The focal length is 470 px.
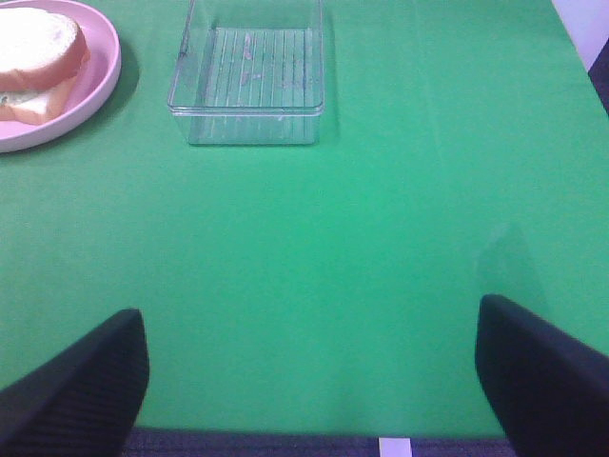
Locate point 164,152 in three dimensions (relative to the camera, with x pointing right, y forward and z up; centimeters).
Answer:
(-12.7, 43.3, 5.3)

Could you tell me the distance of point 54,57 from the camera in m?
0.455

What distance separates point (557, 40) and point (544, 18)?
0.126 feet

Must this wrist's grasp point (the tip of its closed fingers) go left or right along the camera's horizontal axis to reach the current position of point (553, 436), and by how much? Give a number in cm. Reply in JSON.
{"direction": "right", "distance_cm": 4.6}

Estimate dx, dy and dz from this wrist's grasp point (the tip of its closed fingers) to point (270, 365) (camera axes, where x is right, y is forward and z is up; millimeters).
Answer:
(-23, 206, -74)

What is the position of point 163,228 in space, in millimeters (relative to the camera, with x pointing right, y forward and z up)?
(-115, 388, -13)

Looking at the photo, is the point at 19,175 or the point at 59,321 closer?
the point at 59,321

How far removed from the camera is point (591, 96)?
470 millimetres

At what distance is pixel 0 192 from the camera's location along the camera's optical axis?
409 mm

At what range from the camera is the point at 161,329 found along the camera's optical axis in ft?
1.119

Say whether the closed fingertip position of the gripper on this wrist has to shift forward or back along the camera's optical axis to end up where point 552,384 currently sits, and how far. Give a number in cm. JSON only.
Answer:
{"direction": "back", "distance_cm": 3.2}

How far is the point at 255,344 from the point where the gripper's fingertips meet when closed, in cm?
22.5

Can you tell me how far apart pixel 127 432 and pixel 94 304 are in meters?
0.272

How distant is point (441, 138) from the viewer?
1.444ft

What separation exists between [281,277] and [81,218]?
0.174 m

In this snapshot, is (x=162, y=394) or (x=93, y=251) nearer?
(x=162, y=394)

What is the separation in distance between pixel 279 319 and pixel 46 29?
369 millimetres

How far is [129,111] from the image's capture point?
46.2 centimetres

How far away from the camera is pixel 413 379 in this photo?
1.052ft

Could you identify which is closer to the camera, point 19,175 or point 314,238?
point 314,238

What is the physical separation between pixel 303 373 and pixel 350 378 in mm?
32

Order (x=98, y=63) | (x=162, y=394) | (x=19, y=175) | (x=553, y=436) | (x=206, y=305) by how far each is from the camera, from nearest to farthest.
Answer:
1. (x=553, y=436)
2. (x=162, y=394)
3. (x=206, y=305)
4. (x=19, y=175)
5. (x=98, y=63)

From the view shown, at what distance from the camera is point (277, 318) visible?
1.131 ft

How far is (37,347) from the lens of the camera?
33.5 centimetres

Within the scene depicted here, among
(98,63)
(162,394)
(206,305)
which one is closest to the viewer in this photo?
(162,394)

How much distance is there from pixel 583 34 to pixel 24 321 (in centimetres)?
64.8

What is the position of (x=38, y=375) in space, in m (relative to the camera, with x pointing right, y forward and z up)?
(-0.048, 0.086, -0.029)
